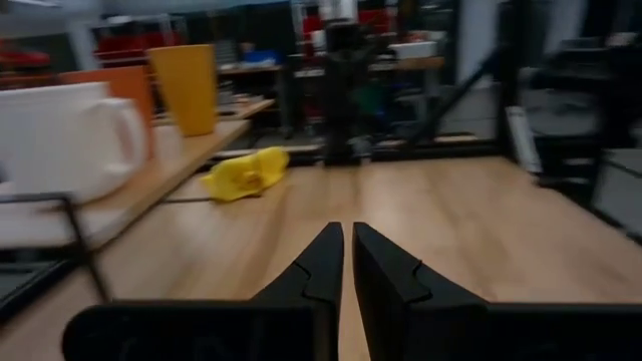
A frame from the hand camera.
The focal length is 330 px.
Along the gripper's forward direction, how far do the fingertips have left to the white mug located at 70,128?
0.140 m
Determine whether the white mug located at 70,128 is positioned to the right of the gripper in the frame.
No
